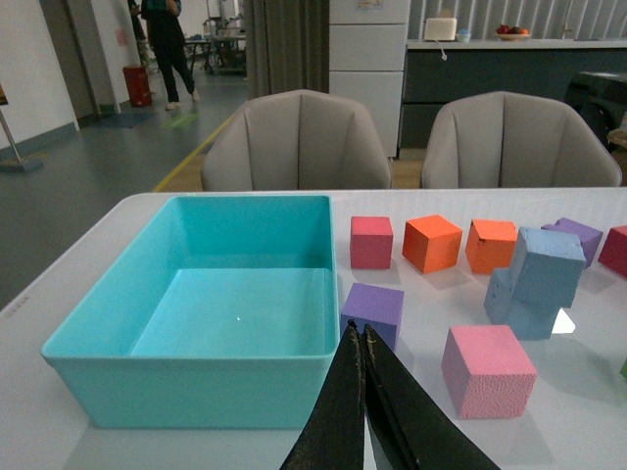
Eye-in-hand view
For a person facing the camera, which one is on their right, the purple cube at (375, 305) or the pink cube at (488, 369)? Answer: The purple cube
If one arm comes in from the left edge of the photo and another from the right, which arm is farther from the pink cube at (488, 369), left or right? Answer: Left
